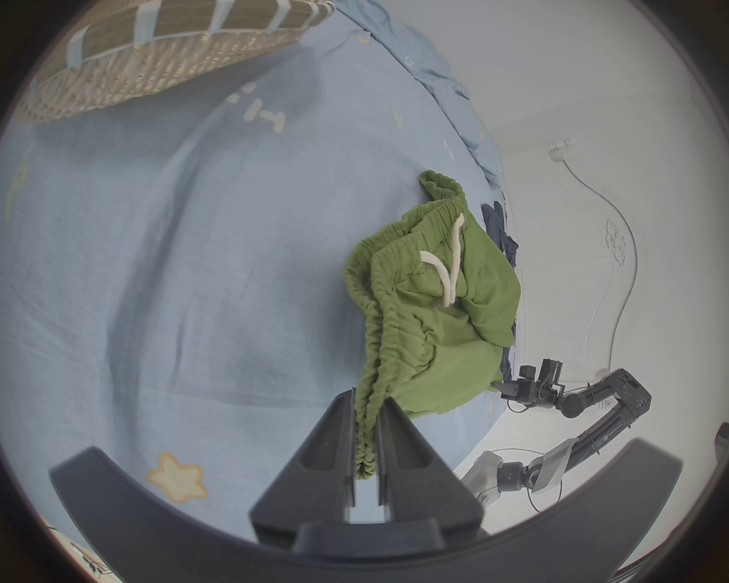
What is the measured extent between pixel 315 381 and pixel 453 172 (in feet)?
1.511

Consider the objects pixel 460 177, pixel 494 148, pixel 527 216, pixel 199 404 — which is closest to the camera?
pixel 199 404

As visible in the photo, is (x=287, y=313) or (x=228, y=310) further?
(x=287, y=313)

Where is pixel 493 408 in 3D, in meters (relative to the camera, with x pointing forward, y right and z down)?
(0.460, 0.378, 0.344)

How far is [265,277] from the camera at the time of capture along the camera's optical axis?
0.355 feet

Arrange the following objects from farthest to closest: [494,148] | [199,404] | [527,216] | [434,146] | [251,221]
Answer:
[527,216], [494,148], [434,146], [251,221], [199,404]

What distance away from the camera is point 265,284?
0.108 metres

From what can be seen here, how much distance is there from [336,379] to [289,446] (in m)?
0.058

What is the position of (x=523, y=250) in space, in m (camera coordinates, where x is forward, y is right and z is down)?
(0.827, 0.814, -0.213)

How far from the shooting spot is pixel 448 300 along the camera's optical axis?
162 millimetres

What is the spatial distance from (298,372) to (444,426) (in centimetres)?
24.9

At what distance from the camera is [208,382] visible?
0.263ft

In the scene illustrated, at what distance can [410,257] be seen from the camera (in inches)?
5.08

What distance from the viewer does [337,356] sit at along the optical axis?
138mm

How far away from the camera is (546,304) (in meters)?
0.696

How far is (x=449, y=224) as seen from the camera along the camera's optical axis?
0.147m

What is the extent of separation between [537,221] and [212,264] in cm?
126.2

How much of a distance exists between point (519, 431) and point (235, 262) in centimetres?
116.3

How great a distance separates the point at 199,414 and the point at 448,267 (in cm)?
19.4

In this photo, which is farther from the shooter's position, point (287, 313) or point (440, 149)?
point (440, 149)

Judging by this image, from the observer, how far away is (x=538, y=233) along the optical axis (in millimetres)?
776

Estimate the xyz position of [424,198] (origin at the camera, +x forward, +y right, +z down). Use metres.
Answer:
(0.248, 0.082, -0.128)

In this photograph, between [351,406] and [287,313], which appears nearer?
[351,406]
